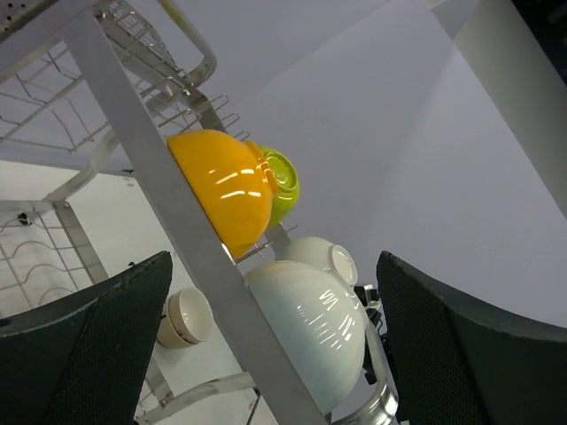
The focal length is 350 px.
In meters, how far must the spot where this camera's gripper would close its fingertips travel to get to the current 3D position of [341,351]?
0.11

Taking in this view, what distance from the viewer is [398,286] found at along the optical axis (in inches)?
4.56

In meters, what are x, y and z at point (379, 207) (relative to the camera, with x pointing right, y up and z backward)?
(0.249, 0.021, -0.952)

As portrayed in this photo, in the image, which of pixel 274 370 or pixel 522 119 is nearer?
pixel 274 370

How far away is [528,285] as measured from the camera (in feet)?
3.01

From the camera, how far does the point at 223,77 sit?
799mm

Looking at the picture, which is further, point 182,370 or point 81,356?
point 182,370

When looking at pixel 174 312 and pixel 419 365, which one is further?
pixel 174 312

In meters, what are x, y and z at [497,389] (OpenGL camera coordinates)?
(0.039, -0.032, -0.063)

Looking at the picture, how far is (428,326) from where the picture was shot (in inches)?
3.60

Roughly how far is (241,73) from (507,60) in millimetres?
2271

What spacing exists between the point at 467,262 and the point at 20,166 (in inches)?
40.92

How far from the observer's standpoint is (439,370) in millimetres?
85

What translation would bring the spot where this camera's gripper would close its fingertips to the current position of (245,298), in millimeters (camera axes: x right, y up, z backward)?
(-22, -34, -93)

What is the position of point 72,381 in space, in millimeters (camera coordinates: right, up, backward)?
(-49, -38, -78)

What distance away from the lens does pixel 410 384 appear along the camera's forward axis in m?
0.10

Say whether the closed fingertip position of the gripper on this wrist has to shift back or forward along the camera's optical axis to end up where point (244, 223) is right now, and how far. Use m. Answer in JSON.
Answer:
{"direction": "forward", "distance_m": 0.105}

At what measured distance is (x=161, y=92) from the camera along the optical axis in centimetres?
44.7

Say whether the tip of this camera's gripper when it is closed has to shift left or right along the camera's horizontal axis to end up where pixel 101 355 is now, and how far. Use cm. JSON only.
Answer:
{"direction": "left", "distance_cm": 4.1}

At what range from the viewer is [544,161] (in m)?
2.31

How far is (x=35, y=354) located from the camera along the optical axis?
66mm

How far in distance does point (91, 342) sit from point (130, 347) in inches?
0.94

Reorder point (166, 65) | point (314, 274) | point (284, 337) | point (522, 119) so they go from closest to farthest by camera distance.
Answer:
point (284, 337), point (314, 274), point (166, 65), point (522, 119)

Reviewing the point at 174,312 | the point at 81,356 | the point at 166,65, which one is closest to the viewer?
the point at 81,356

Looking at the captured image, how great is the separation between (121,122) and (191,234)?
0.10 meters

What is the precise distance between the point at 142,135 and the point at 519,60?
2805 millimetres

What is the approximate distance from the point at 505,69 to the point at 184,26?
8.644 feet
